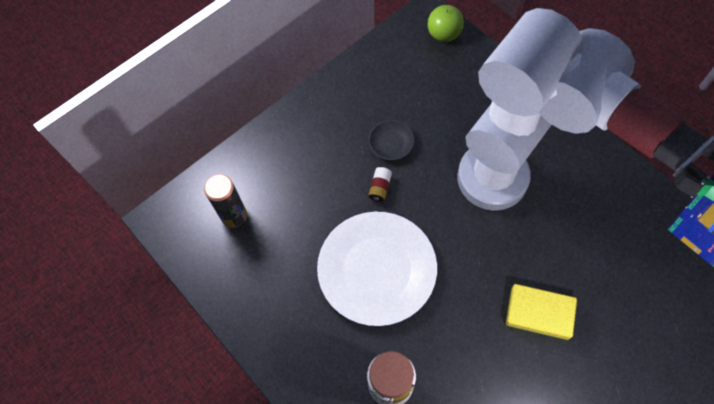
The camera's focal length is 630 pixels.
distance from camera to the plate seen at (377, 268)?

about 1.193 meters

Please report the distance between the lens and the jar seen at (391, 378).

about 1.002 meters

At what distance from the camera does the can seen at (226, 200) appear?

about 1.132 meters

